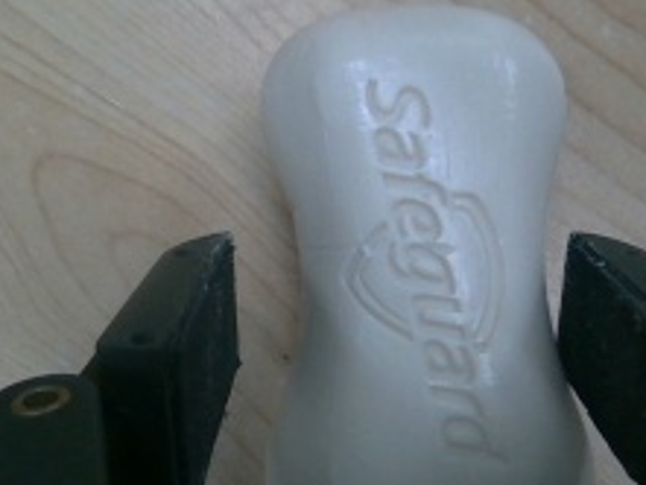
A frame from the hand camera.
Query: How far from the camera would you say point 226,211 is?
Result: about 4.9 inches
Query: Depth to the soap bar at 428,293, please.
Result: about 3.0 inches
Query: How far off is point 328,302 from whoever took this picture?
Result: about 3.1 inches
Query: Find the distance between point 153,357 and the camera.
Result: about 2.6 inches
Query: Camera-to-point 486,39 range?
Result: about 3.8 inches
